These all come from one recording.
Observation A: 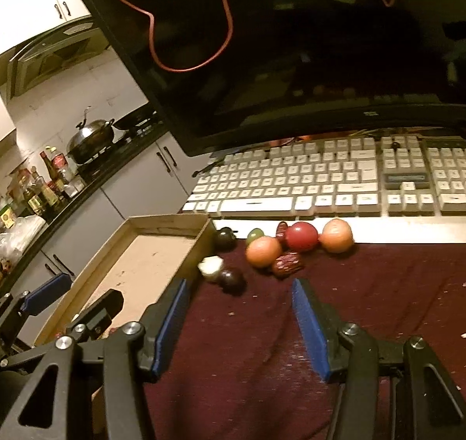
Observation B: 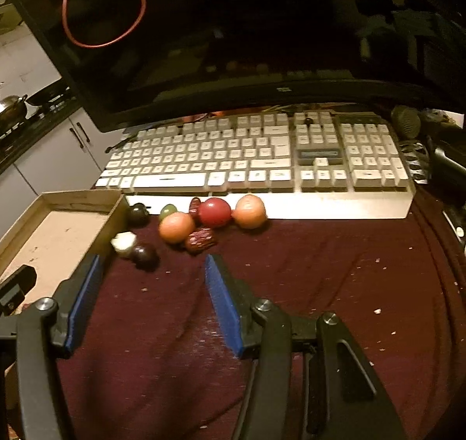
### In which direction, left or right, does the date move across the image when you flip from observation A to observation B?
Left

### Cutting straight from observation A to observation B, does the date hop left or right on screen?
Left

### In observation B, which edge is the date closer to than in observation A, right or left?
Left

